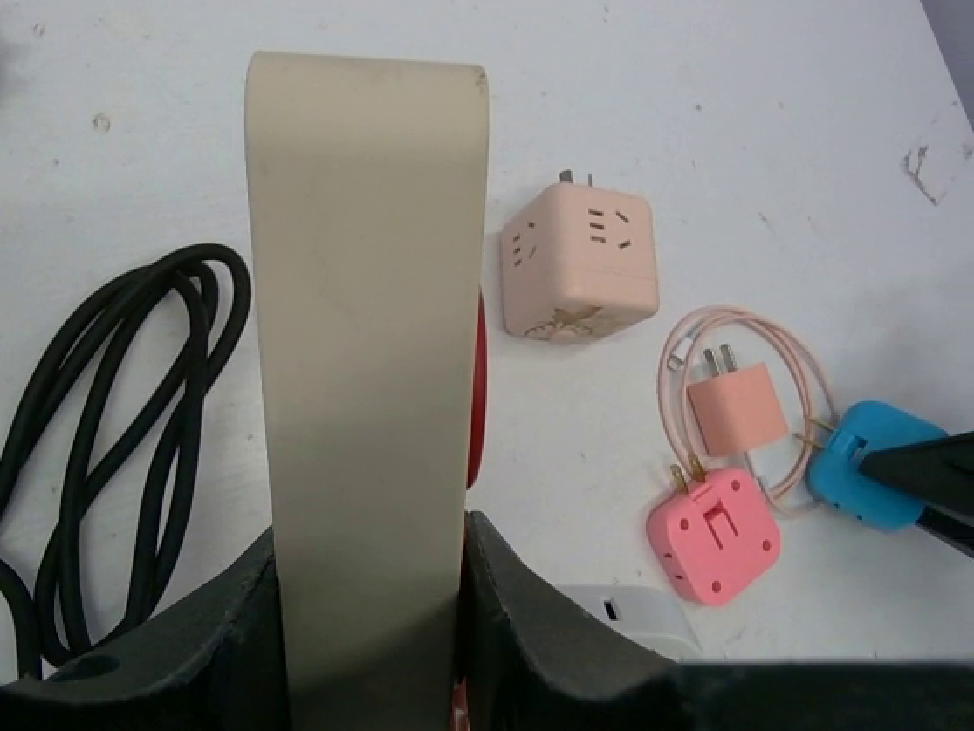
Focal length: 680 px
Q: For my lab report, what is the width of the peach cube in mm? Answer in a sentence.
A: I'd estimate 74 millimeters.
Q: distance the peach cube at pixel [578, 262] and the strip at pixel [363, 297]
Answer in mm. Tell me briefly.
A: Looks like 231 millimeters.
